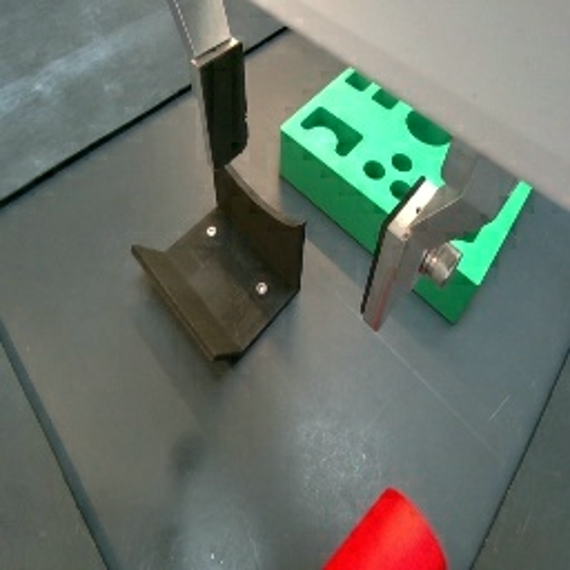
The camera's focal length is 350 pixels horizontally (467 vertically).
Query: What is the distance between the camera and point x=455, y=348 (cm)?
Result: 31.9 cm
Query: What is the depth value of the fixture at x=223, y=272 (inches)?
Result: 13.5 in
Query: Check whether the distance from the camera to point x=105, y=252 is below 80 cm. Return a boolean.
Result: true
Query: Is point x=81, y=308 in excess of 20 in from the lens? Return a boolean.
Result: false
